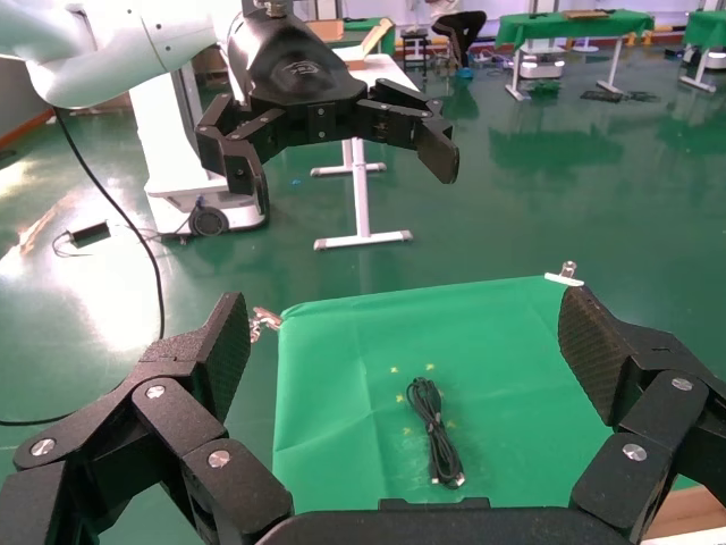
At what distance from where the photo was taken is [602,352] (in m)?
0.121

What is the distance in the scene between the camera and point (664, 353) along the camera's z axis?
0.363 ft

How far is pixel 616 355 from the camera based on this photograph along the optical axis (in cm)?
11.4

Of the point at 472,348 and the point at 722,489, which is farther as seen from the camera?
the point at 472,348

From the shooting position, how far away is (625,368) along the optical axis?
0.112m

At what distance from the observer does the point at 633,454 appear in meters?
0.078

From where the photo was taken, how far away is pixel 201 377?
113 millimetres

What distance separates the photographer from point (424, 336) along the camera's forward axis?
2.827 feet

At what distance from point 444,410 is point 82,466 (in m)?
0.679

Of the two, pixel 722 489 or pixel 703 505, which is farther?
pixel 703 505

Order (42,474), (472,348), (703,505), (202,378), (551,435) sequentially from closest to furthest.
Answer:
1. (42,474)
2. (202,378)
3. (703,505)
4. (551,435)
5. (472,348)

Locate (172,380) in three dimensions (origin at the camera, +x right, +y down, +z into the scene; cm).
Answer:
(-4.0, 2.3, 10.3)

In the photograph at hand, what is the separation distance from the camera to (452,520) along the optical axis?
6.6 cm

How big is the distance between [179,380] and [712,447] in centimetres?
10.8

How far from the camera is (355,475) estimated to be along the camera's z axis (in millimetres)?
640

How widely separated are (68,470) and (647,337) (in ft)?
0.408

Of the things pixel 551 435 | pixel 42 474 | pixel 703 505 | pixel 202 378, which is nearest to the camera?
pixel 42 474

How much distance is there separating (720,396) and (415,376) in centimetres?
70.1

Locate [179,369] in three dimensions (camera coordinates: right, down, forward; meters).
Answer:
(-0.040, 0.021, 0.109)

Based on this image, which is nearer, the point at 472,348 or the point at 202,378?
the point at 202,378

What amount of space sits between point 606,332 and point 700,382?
0.025 meters

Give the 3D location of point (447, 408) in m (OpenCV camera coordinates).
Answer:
(0.125, 0.200, 0.726)

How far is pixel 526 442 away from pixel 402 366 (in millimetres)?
225
